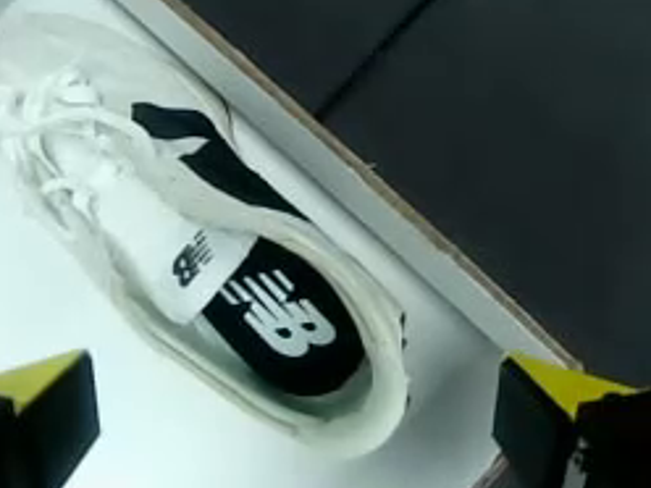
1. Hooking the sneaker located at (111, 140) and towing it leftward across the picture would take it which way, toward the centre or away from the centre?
Away from the centre.
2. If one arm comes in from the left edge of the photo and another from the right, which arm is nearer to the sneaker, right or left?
Left.
